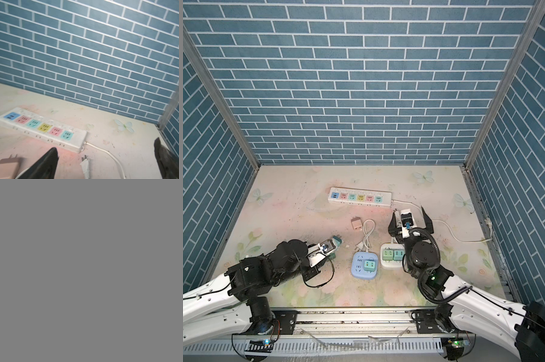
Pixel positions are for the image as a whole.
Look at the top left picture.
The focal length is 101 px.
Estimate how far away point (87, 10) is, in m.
0.467
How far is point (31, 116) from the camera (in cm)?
39.8
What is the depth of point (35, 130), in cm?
34.5
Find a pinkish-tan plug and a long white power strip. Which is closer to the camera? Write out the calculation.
Pinkish-tan plug: pixel (8, 167), depth ~ 24.5 cm
Long white power strip: pixel (78, 139), depth ~ 35.5 cm
Comparison: 24.5 < 35.5
Closer to the camera: pinkish-tan plug
